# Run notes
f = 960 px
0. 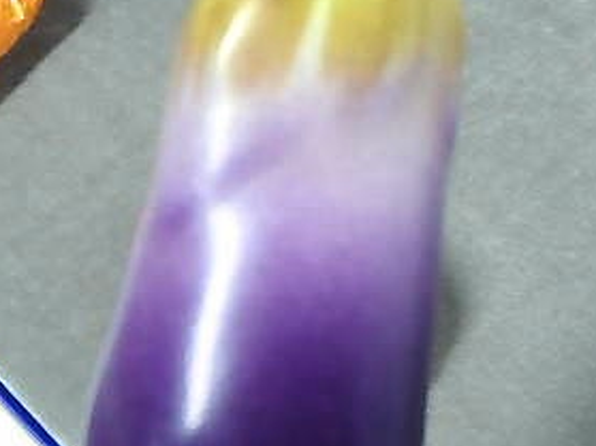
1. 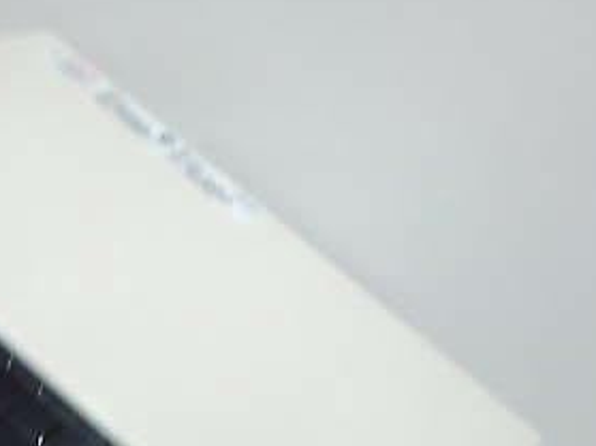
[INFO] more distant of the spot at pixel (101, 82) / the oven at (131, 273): The spot at pixel (101, 82).
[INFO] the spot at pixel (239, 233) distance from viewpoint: 50 cm.
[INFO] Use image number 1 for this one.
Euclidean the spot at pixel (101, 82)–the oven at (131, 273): 16 cm.
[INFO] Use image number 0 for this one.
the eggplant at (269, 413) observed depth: 9 cm.
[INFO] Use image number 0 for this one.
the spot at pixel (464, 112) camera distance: 40 cm.
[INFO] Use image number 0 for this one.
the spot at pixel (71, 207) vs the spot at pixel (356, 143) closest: The spot at pixel (356, 143).
